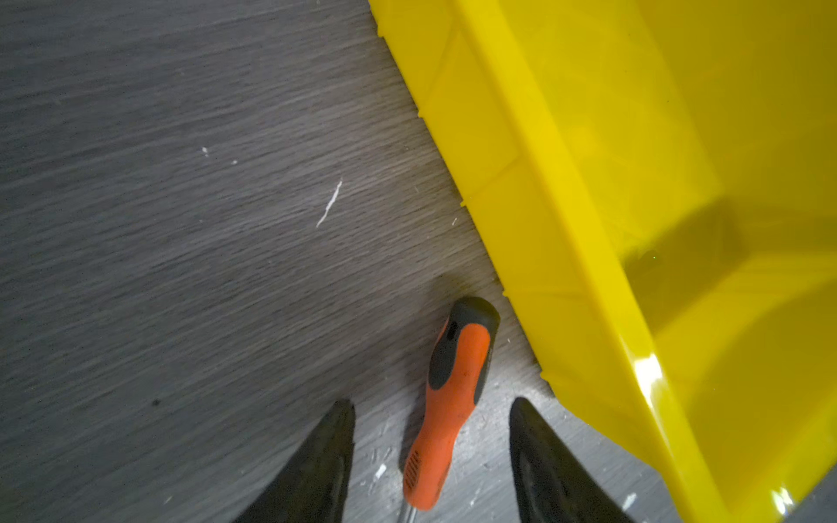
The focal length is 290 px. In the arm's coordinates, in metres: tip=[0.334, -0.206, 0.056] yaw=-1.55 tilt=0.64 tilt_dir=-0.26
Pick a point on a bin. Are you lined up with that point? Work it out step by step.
Bin: at (632, 127)
Spot straight below the gripper: (402, 385)
Offset right in the image ≈ 0.135 m
Offset up in the image ≈ 0.131 m
Image right, in the arm's axes = (cos(yaw), sin(yaw)) = (cos(-1.55), sin(-1.55)) = (0.021, -1.000)
Image up, in the arm's axes = (-sin(yaw), cos(yaw)) = (1.000, 0.021)
Move = offset right · image right + offset up · image up = 0.135 · (0.021, -1.000) + 0.131 · (1.000, 0.021) = (0.134, -0.132) m
Target = tip + move = (0.334, -0.206) + (0.134, -0.132) = (0.468, -0.338) m
Distance to move = √(0.134² + (-0.132)²) = 0.188 m
Lined up (within 0.02 m)? 0.188 ≥ 0.02, so no
